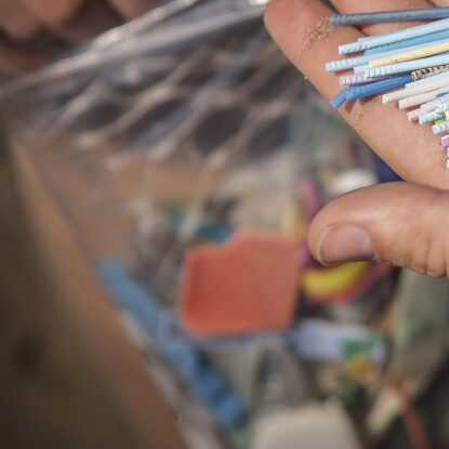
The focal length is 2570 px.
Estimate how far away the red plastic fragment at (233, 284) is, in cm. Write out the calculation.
Endpoints: (178, 287), (299, 286)
True span ≈ 3.3 cm
Span in pixels = √((299 − 178)² + (287 − 286)²) = 121 px
Distance = focal length × true span / span in pixels = 2570 × 3.3 / 121 = 70.1 cm
